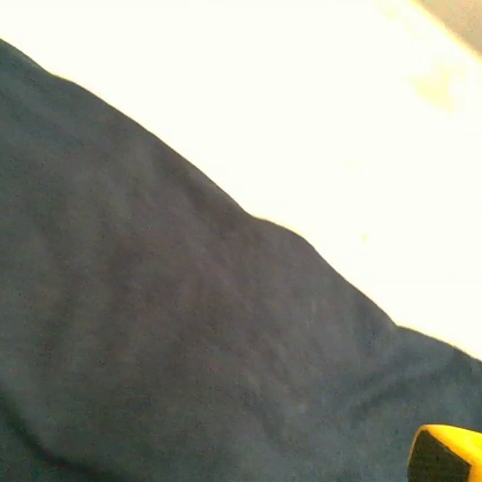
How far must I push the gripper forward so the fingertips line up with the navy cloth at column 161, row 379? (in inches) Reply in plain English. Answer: 2.3 in from the fingertips.
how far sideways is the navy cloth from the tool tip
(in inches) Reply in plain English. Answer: My estimate is 0.3 in to the left.
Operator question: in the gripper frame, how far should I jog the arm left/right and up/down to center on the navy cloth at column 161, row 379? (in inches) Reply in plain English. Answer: Shift 0.3 in to the left and 1.1 in down.
